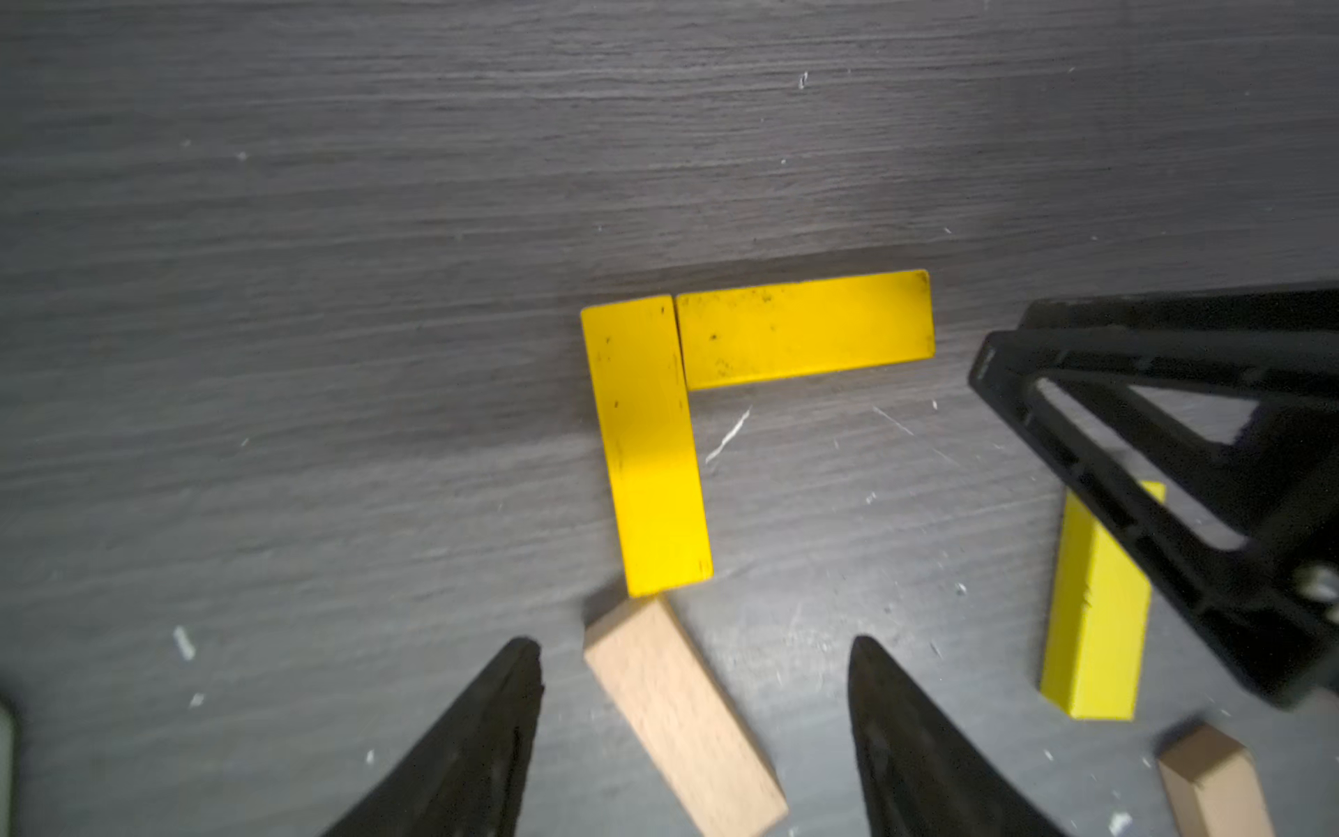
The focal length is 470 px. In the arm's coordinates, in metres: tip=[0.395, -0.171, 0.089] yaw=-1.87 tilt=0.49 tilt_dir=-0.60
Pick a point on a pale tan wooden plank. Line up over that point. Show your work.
Pale tan wooden plank: pixel (681, 716)
Spot straight below the gripper: (654, 570)
Offset right in the picture ≈ 0.009 m
Offset up in the picture ≈ -0.047 m
Picture right, in the arm's axes = (cos(yaw), sin(yaw)) = (cos(-1.87), sin(-1.87)) = (-0.295, -0.956)
Picture up, in the arm's axes = (-sin(yaw), cos(yaw)) = (0.956, -0.295)
Move = offset right × picture right + offset up × picture up = 0.009 × (-0.295, -0.956) + (-0.047) × (0.956, -0.295) = (-0.048, 0.005) m
Goal = tip + move = (0.395, -0.171) + (-0.048, 0.005) = (0.347, -0.166) m
Length of the move = √((-0.048)² + 0.005²) = 0.048 m
Lined up to begin with (within 0.02 m)? 0.048 ≥ 0.02, so no
